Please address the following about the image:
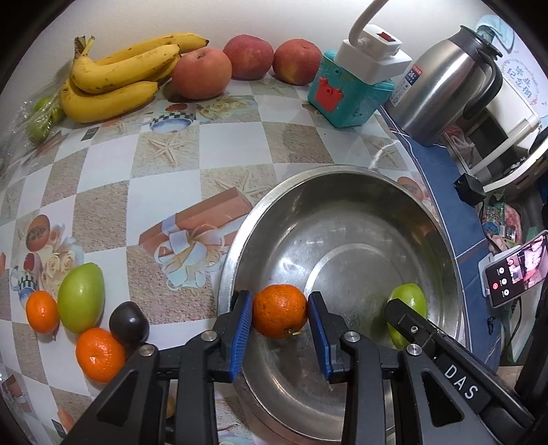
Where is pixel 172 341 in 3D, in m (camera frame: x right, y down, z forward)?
(-0.074, 0.071, 0.123)

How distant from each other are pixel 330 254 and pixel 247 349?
0.10 meters

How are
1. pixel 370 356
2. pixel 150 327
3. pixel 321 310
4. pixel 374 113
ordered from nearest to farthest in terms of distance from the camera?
pixel 370 356
pixel 321 310
pixel 150 327
pixel 374 113

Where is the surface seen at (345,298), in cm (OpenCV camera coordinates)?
(5.7, 4.8, 16.4)

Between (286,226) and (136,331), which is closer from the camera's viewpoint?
(136,331)

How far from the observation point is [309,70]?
22.5 centimetres

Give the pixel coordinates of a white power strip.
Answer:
(373, 54)

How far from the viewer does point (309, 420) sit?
109mm

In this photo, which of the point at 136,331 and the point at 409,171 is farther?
the point at 409,171

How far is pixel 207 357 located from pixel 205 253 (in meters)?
0.09

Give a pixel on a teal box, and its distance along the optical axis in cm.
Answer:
[348, 96], 18.7 cm

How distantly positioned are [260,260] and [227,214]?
48mm

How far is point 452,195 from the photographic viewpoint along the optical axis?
26.9 centimetres

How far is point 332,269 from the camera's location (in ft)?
0.56

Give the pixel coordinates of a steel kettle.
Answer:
(448,86)

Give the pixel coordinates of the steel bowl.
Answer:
(342, 212)

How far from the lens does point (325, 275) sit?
0.544 ft

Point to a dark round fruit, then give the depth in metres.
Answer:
[129,322], 0.102 metres

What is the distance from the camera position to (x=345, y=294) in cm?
16.5

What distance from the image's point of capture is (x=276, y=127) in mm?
206

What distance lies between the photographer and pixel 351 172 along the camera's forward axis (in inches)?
6.54

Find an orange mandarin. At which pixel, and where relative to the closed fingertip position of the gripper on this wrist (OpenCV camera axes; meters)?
[280, 310], offset (0.002, 0.004, -0.018)

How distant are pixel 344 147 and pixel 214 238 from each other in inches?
7.10
